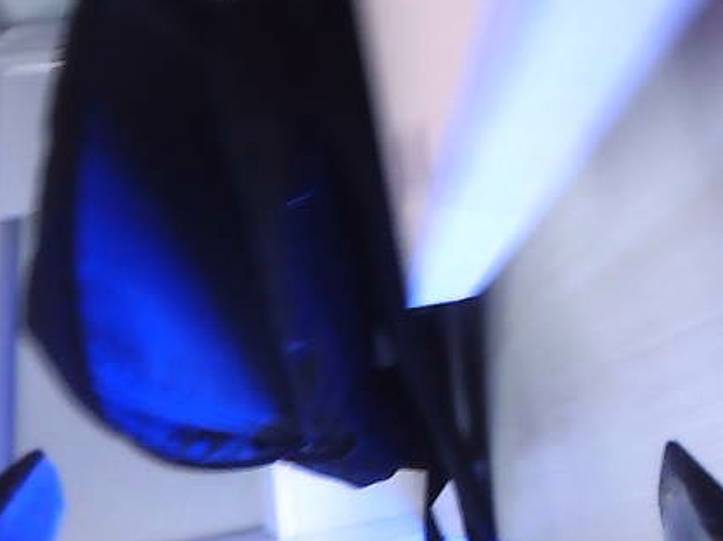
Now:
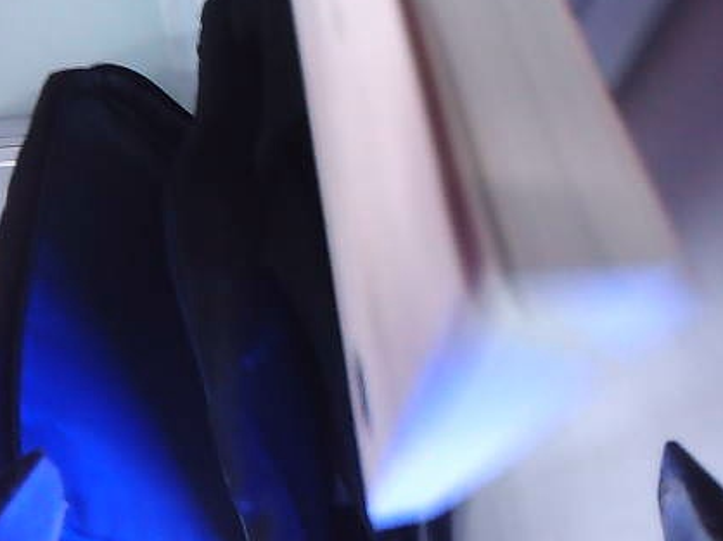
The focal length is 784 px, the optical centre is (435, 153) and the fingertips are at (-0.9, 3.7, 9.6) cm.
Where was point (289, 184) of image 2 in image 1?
[329, 33]
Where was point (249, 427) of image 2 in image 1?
[295, 272]
